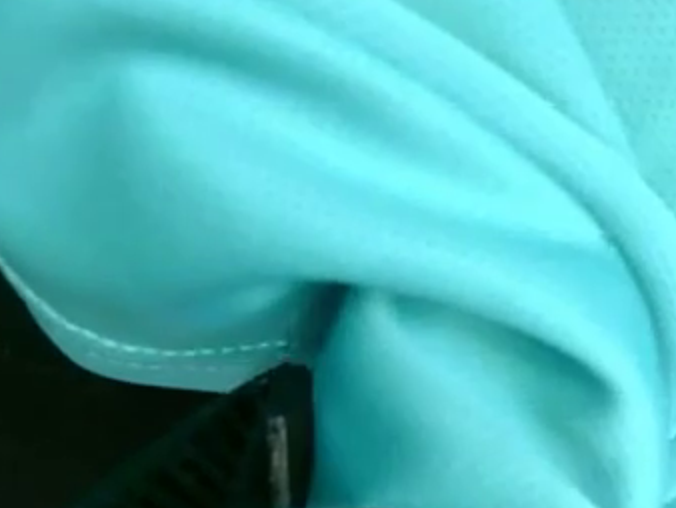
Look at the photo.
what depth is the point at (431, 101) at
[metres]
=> 0.104
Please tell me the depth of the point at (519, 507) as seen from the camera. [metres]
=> 0.095
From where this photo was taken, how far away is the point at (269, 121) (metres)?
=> 0.104
